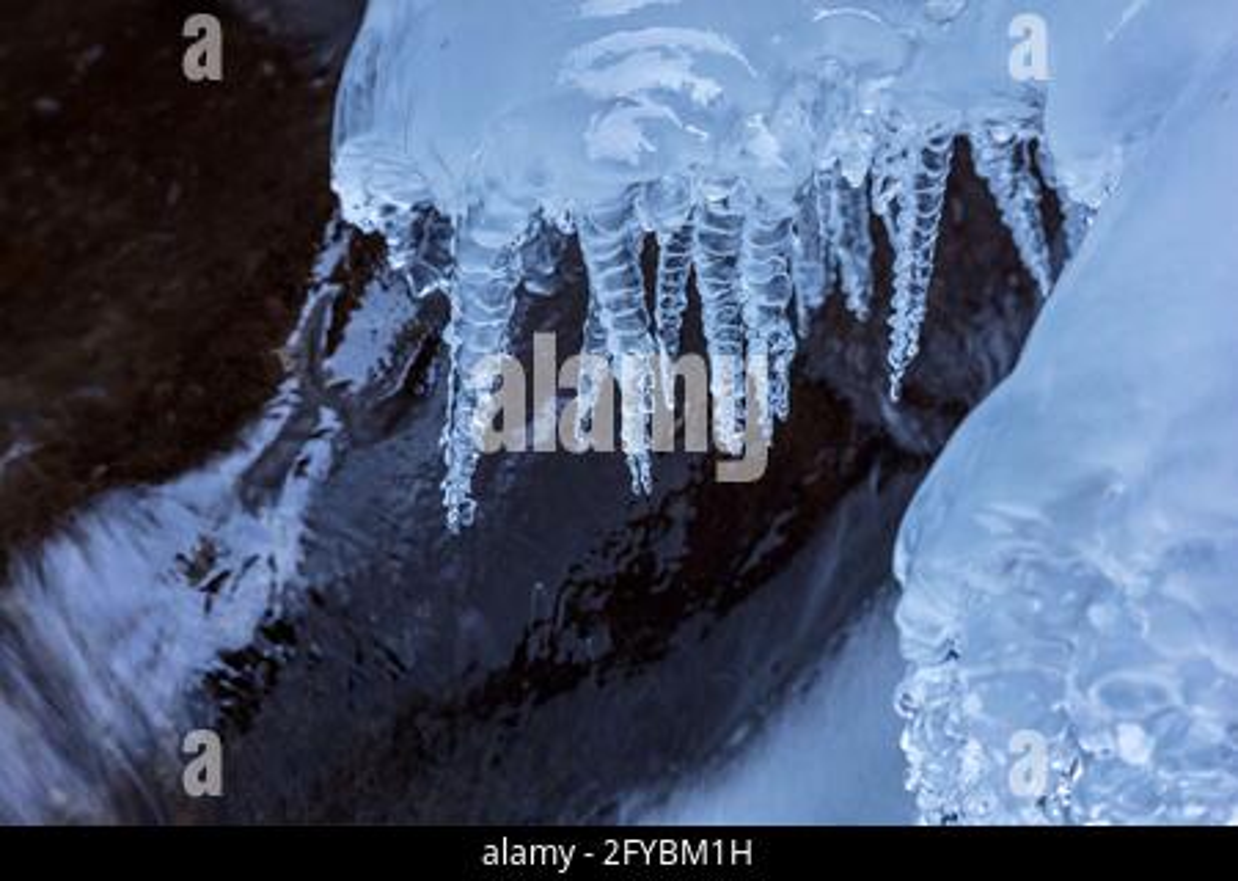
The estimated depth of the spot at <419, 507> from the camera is 4.8 ft.
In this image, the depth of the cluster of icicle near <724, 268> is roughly 3.9 ft.
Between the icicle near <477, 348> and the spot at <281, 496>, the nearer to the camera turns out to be the icicle near <477, 348>.
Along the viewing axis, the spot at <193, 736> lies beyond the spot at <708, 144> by 1.1 ft.
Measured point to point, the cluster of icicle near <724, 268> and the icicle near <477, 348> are 0.4 ft apart.
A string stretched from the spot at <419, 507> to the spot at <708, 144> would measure 1.4 ft.
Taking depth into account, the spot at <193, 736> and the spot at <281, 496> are 0.4 ft apart.
